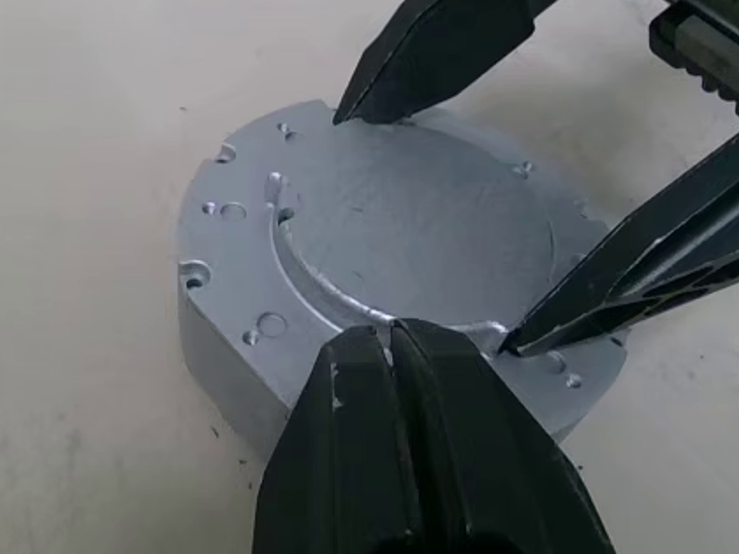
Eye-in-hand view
Query: Is the gap between the camera and the spot at x=354, y=178 smaller than 300 mm?
[1] No
[2] Yes
Result: 2
Query: camera to the single round silvery metal assembly at pixel x=403, y=255 distance pls
[1] 20 mm
[2] 126 mm
[3] 36 mm
[4] 68 mm
Result: 2
Query: Let me know the depth of the spot at x=280, y=204.
[1] 84 mm
[2] 193 mm
[3] 127 mm
Result: 3
Query: ok so the spot at x=574, y=136 and the spot at x=433, y=491, which one is further away from the camera in this shot
[1] the spot at x=574, y=136
[2] the spot at x=433, y=491
Result: 1
Query: Distance of the spot at x=574, y=136 relative to the single round silvery metal assembly at pixel x=403, y=255?
[1] 57 mm
[2] 30 mm
[3] 108 mm
Result: 3
